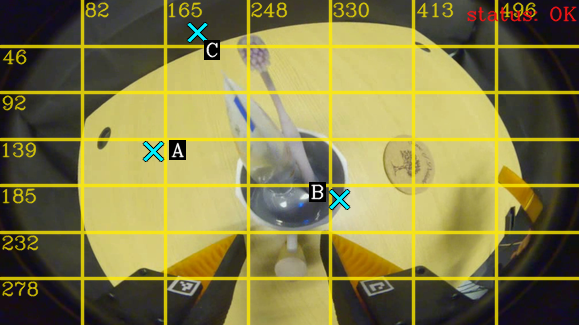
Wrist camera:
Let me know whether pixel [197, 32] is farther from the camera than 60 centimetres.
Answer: no
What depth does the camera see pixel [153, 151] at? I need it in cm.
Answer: about 26.2 centimetres
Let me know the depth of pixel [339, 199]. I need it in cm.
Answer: about 14.1 centimetres
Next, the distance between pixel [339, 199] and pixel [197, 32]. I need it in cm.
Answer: about 51.2 centimetres
